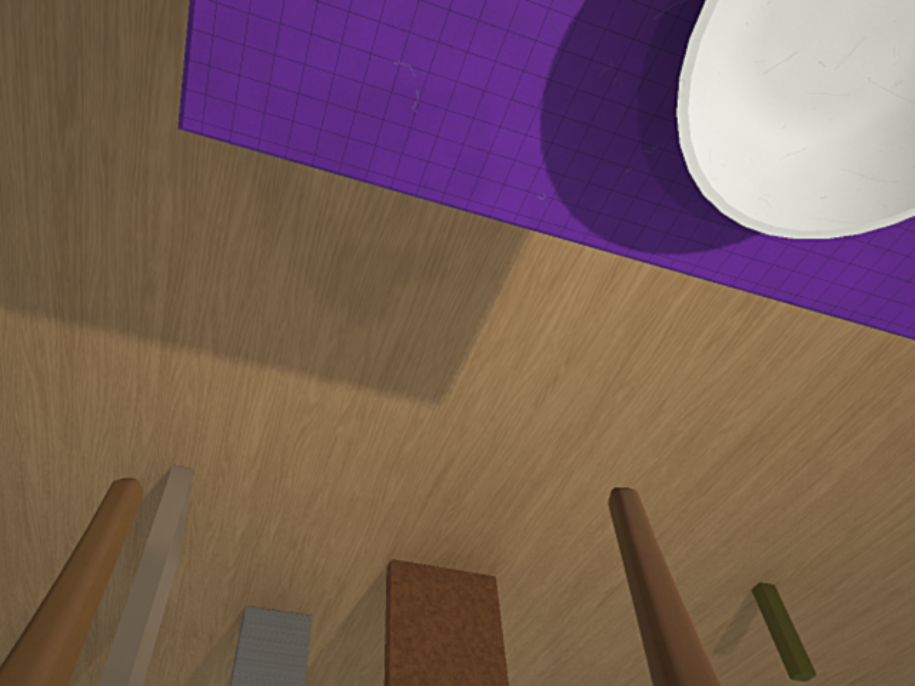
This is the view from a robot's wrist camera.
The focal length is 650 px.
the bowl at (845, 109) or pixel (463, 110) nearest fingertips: pixel (463, 110)
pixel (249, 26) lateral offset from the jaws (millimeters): 42 to the left
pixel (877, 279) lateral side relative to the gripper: right
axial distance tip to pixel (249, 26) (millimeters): 118
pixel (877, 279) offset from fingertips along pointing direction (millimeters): 127
